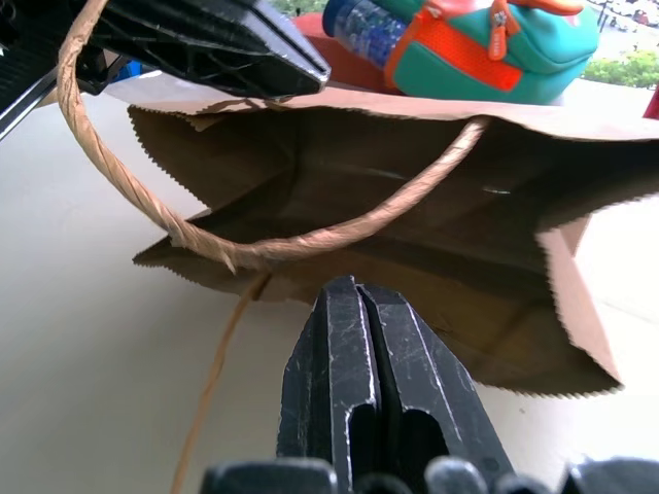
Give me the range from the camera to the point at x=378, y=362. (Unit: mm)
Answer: 66
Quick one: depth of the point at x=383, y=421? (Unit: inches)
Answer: 2.4
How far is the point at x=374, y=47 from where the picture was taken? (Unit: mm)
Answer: 405
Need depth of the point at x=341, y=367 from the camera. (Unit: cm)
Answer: 6.2
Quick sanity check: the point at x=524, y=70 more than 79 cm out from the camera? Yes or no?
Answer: no
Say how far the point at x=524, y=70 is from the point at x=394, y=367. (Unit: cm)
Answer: 38.4
